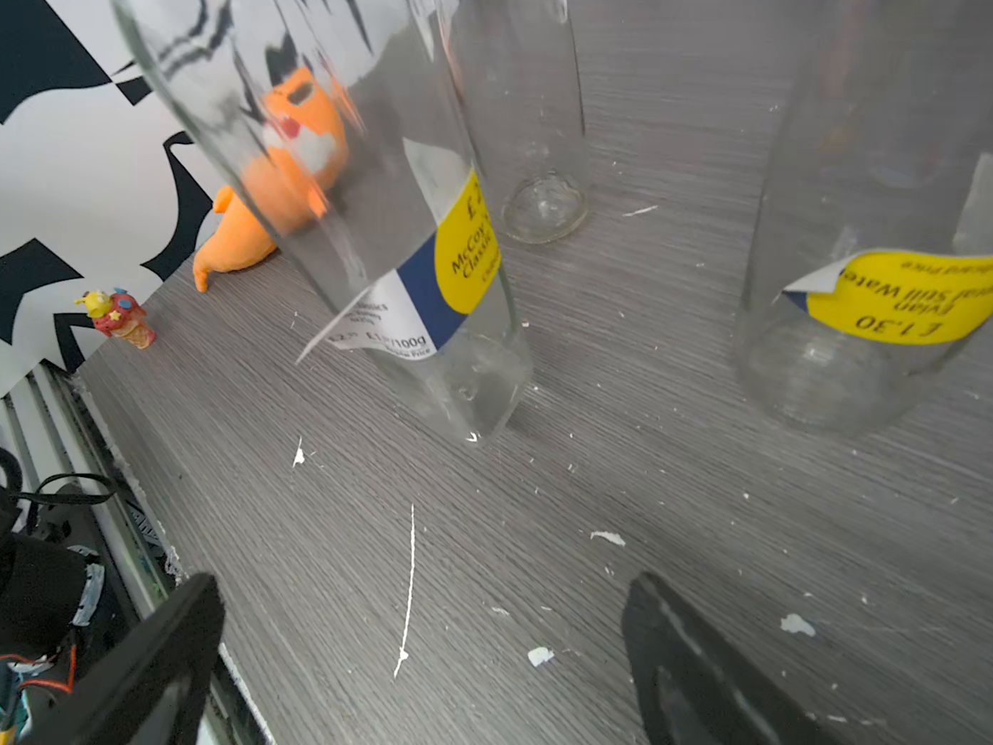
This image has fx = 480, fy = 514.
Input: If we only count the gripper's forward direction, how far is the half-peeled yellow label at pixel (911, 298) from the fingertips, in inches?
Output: 2.7in
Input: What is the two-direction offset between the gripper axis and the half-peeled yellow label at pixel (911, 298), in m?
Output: 0.142m to the right, 0.030m up
